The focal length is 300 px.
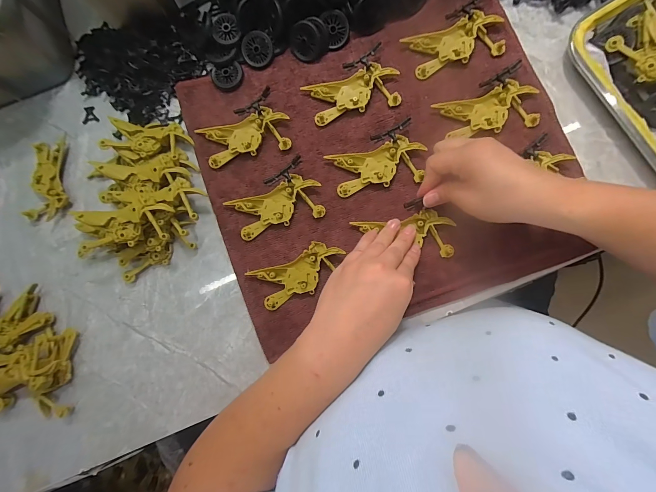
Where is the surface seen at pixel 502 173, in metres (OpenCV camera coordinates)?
(0.144, -0.059, 0.247)

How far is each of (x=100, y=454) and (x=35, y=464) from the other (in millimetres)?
94

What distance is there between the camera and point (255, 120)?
1.128 feet

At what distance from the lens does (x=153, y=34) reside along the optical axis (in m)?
0.356

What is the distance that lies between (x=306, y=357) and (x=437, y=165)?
0.207 meters

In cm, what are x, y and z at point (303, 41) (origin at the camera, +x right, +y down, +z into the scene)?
(-2.8, -23.2, 34.0)

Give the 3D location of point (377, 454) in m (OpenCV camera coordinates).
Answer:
(0.030, 0.130, 0.186)

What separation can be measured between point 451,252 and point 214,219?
26.8cm

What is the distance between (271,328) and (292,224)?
11.8cm

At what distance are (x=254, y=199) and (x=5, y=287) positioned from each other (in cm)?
32.9

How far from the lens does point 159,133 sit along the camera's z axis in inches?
13.49

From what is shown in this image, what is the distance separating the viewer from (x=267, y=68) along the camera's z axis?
35.5 cm

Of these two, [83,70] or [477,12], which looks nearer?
[477,12]

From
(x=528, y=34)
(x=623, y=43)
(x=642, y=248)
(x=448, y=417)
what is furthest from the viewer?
(x=528, y=34)

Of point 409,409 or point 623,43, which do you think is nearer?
point 409,409

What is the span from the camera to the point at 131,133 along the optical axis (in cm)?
34.2

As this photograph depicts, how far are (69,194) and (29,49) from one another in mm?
160

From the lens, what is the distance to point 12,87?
0.355 m

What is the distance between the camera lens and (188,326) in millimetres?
344

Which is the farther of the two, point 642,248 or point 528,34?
point 528,34

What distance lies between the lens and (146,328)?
0.350 meters

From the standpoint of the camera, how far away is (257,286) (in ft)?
1.097

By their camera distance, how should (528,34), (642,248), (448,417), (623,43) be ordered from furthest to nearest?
(528,34) → (623,43) → (642,248) → (448,417)
